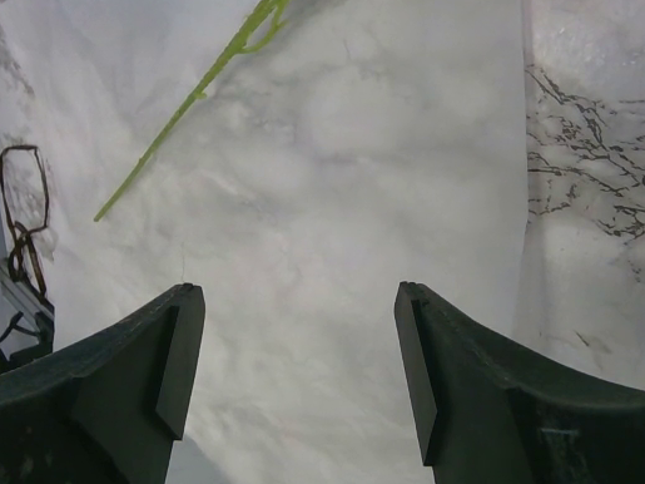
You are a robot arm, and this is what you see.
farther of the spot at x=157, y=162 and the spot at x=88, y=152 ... the spot at x=88, y=152
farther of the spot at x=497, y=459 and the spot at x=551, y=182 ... the spot at x=551, y=182
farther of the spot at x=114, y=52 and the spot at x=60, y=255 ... the spot at x=60, y=255
